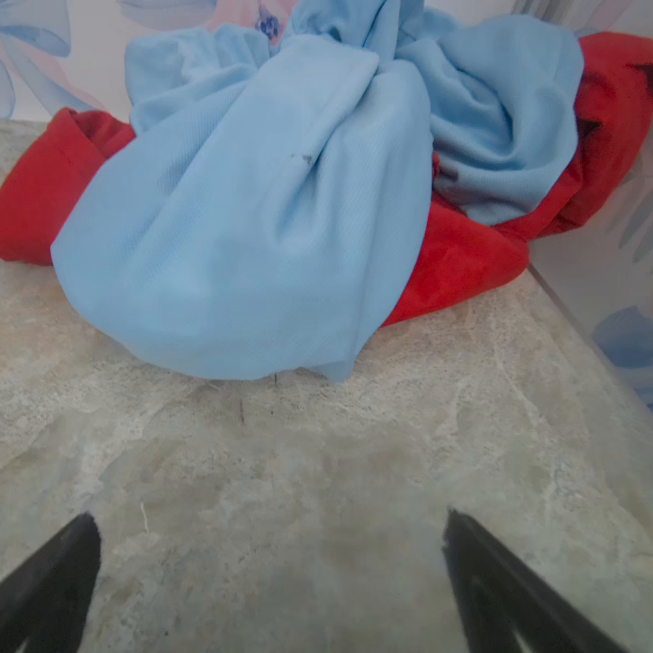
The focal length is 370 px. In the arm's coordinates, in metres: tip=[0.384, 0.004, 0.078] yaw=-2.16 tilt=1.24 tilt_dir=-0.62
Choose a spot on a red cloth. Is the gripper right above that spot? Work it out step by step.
Red cloth: at (463, 260)
Going straight down, the gripper lands at: (257, 590)
Offset right in the picture ≈ 0.116 m
Offset up in the picture ≈ 0.149 m
Picture right, in the arm's axes = (cos(yaw), sin(yaw)) = (cos(-2.16), sin(-2.16)) = (-0.556, -0.831)
Picture up, in the arm's axes = (-sin(yaw), cos(yaw)) = (0.831, -0.556)
Move = offset right × picture right + offset up × picture up = 0.116 × (-0.556, -0.831) + 0.149 × (0.831, -0.556) = (0.059, -0.179) m
Goal = tip + move = (0.384, 0.004) + (0.059, -0.179) = (0.443, -0.175) m
Length of the move = √(0.059² + (-0.179)²) = 0.188 m
Lined up (within 0.02 m)? 0.188 ≥ 0.02, so no
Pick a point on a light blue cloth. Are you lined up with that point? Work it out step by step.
Light blue cloth: at (259, 226)
Going straight down, the gripper lands at: (257, 590)
Offset right in the picture ≈ -0.008 m
Offset up in the picture ≈ 0.104 m
Picture right, in the arm's axes = (cos(yaw), sin(yaw)) = (cos(-2.16), sin(-2.16)) = (-0.556, -0.831)
Picture up, in the arm's axes = (-sin(yaw), cos(yaw)) = (0.831, -0.556)
Move = offset right × picture right + offset up × picture up = -0.008 × (-0.556, -0.831) + 0.104 × (0.831, -0.556) = (0.091, -0.051) m
Goal = tip + move = (0.384, 0.004) + (0.091, -0.051) = (0.475, -0.047) m
Length of the move = √(0.091² + (-0.051)²) = 0.104 m
Lined up (within 0.02 m)? 0.104 ≥ 0.02, so no
